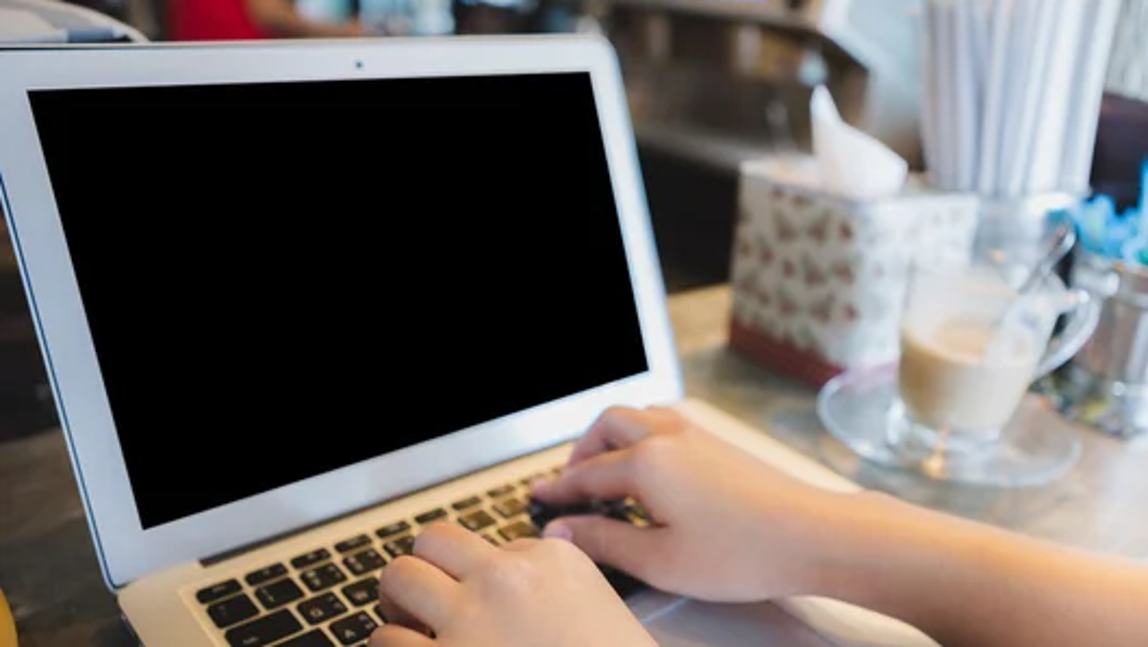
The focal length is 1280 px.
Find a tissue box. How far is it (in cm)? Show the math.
Location: (832, 268)
Edge pixels: (730, 318), (975, 196)
Apparent span = √((975 − 730)² + (318 − 196)²) = 274 px
Physical span ≈ 17.1 cm
Depth = focal length × physical span / apparent span = 1280 × 17.1 / 274 = 79.9 cm
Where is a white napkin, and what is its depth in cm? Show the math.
Location: (851, 155)
Edge pixels: (810, 100), (888, 196)
Apparent span = √((888 − 810)² + (196 − 100)²) = 124 px
Physical span ≈ 7.4 cm
Depth = focal length × physical span / apparent span = 1280 × 7.4 / 124 = 76.4 cm
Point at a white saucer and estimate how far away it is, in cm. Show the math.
Location: (929, 452)
Edge pixels: (819, 411), (1075, 463)
Apparent span = √((1075 − 819)² + (463 − 411)²) = 261 px
Physical span ≈ 15.7 cm
Depth = focal length × physical span / apparent span = 1280 × 15.7 / 261 = 77.0 cm
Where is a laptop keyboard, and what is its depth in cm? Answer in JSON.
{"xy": [343, 609], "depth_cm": 55.4}
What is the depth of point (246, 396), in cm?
57.7
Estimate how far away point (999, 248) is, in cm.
85.8
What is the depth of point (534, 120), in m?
0.666
